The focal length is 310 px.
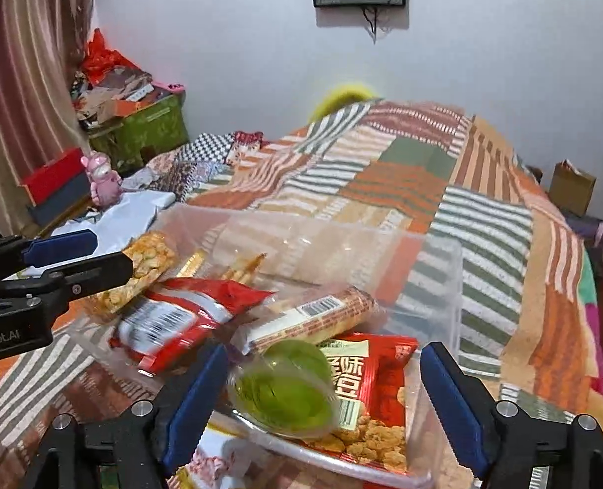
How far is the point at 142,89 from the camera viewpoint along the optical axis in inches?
58.25

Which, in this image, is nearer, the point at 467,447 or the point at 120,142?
the point at 467,447

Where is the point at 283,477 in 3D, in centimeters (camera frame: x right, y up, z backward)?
(-1.4, -14.4, -15.0)

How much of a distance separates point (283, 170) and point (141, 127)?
128.8 centimetres

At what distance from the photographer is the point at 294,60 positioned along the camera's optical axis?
51.61 inches

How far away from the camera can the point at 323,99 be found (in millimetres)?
1402

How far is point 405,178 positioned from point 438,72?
3.707ft

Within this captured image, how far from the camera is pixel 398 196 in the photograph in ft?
1.132

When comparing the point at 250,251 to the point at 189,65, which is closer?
the point at 250,251

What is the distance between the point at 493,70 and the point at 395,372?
1.443 meters

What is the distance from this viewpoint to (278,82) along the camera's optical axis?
1.410 m

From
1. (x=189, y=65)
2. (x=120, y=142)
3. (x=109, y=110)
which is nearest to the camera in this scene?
(x=109, y=110)

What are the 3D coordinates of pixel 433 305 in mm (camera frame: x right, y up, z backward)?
(116, -52, -249)

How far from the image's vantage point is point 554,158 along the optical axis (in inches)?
43.80

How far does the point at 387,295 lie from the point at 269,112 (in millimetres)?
1499

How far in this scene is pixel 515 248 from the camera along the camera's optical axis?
0.913 ft

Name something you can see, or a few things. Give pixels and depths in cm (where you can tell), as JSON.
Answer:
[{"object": "red packet", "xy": [183, 323], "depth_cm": 15.4}, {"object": "biscuit roll", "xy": [316, 316], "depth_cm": 19.5}, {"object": "blurred green jelly pack", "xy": [284, 395], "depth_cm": 13.6}, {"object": "clear plastic bin", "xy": [311, 229]}, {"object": "blurred orange crisp pack", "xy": [145, 271], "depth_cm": 19.8}, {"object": "yellow-and-white packet", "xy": [217, 481], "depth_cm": 11.8}]

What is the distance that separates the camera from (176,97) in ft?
5.057
